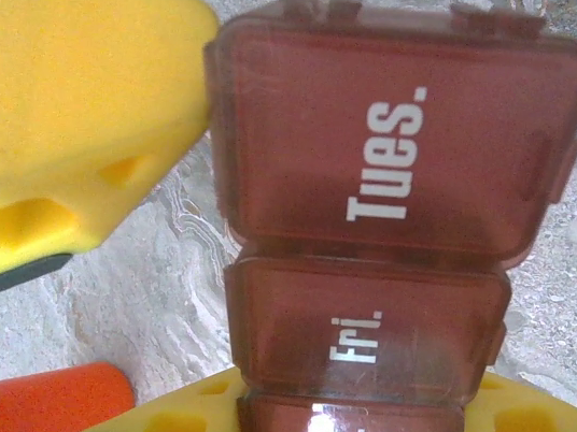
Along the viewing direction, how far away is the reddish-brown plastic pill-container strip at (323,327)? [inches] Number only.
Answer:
2.6
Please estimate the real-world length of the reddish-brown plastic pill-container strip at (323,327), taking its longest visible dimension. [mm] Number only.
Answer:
42
